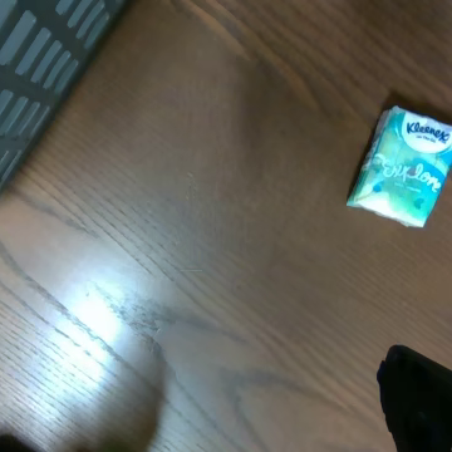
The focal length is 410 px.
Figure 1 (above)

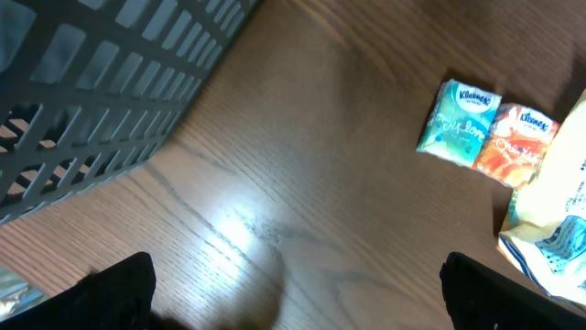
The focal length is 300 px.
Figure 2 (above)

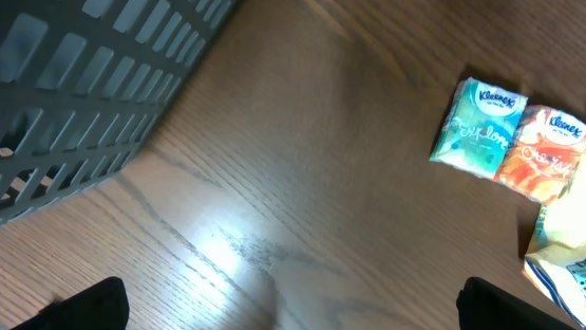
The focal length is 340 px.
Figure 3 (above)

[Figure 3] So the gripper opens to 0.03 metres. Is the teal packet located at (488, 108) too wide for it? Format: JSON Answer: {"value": true}
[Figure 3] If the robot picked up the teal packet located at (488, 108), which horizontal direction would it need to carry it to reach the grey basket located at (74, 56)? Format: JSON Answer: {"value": "left"}
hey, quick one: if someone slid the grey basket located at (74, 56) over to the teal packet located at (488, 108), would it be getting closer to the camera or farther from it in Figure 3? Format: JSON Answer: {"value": "farther"}
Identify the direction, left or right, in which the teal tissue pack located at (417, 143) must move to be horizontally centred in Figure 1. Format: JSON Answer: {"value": "left"}
